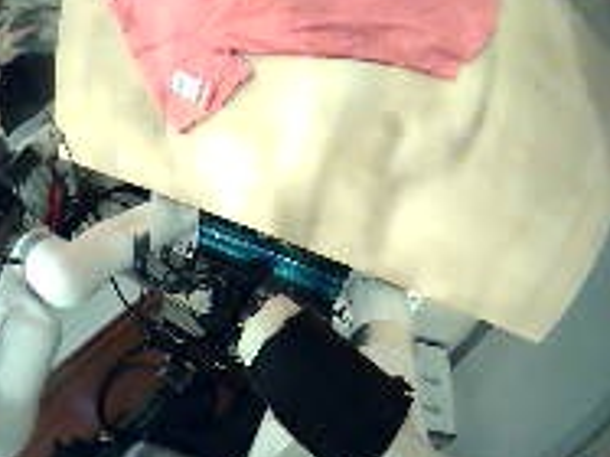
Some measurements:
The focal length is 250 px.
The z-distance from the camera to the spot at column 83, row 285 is 25.0 cm.
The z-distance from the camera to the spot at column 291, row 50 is 28.3 cm.
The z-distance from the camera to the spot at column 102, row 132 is 39.8 cm.
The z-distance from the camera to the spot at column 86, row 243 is 27.1 cm.
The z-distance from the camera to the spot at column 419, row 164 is 31.6 cm.
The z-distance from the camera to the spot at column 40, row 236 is 22.6 cm.
